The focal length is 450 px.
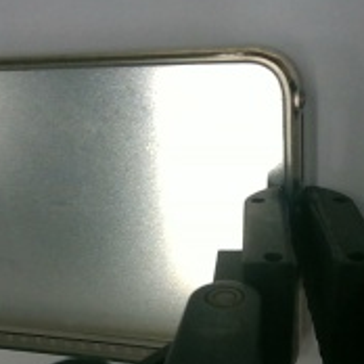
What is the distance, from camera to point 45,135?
124mm

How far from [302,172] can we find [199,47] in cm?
3.6

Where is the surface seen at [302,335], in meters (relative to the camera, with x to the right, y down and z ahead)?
(0.028, 0.035, 0.100)

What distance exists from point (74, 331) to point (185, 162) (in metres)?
0.059

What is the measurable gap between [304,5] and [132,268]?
0.079 meters

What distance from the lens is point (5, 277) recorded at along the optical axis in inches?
5.66

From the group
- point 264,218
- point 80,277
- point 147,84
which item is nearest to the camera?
point 264,218

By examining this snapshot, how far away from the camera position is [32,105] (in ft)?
0.402

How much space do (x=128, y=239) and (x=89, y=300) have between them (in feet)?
0.076

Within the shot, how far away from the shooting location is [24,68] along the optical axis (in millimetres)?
120

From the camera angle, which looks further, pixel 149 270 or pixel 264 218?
pixel 149 270

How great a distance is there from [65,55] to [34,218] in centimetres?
4.6

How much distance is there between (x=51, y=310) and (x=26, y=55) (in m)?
0.069

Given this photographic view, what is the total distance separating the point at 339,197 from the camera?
9.3cm

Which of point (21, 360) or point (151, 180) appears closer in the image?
point (151, 180)

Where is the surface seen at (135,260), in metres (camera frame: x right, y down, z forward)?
(-0.012, 0.021, 0.125)

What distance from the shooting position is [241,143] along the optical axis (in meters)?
0.105

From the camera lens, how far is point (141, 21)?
105 millimetres

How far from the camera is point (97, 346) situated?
12.7 centimetres

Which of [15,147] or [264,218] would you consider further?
[15,147]

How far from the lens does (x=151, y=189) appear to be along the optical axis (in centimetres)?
11.7

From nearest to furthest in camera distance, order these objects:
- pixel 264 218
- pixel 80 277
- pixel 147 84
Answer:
pixel 264 218 → pixel 147 84 → pixel 80 277

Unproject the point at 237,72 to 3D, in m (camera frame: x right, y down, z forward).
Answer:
(0.012, -0.024, 0.100)
